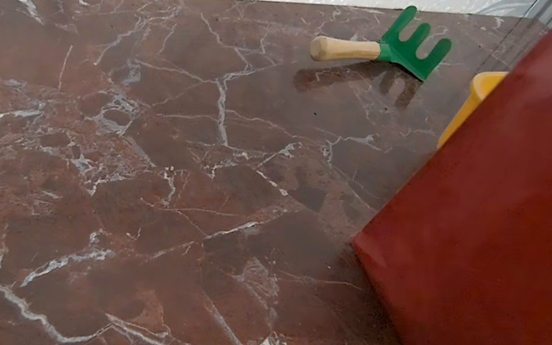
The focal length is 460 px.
Q: Please compute the straight-line distance between the point at (515, 328) and the point at (419, 229). Give it in millimeters. No need to be exact. Digits only.
A: 66
Q: Given 600 mm, is the point at (188, 101) nearer the camera than that?
A: Yes
Q: distance from camera to the point at (410, 207), in millimeters? No need to be exact. Digits only.
A: 296
Q: what depth is the point at (507, 319) at
Give it in millimeters. No need to be exact. Digits only.
A: 243
Q: Camera-to-point at (123, 277) range, in millimeters? No need to be exact. Digits only.
A: 241
Q: From this vantage point, how far off is the point at (36, 200), in millimeters? No need to be exact. Digits only.
A: 248
Q: Please compute the straight-line distance between the point at (188, 101) and the point at (36, 200). Give it in millimeters. No need to be exact. Digits only.
A: 161
